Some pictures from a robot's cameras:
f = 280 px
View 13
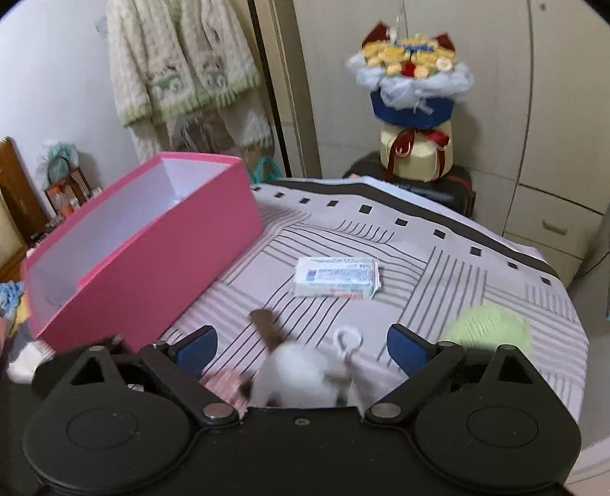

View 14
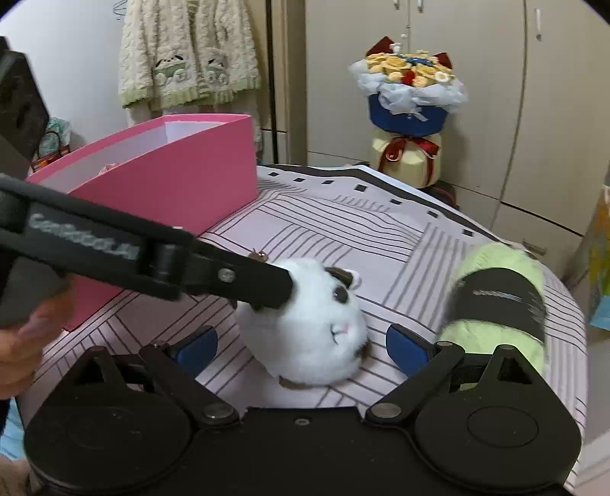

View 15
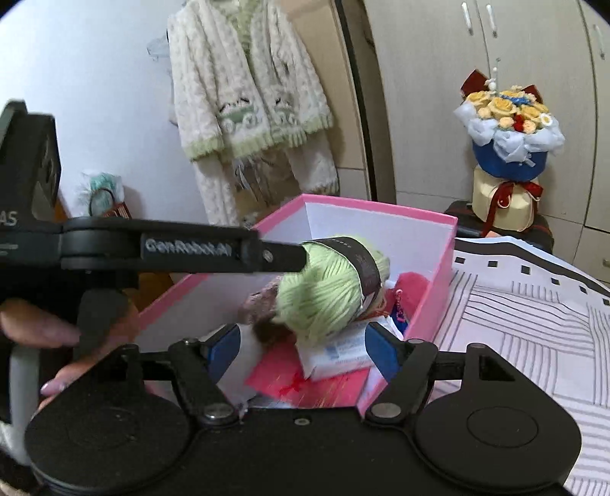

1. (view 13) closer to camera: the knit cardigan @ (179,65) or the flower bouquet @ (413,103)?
the flower bouquet
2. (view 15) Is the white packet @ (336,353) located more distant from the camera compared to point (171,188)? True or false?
false
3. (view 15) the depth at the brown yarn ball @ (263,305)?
about 27.0cm
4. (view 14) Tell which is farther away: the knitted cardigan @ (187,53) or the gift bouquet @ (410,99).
the knitted cardigan
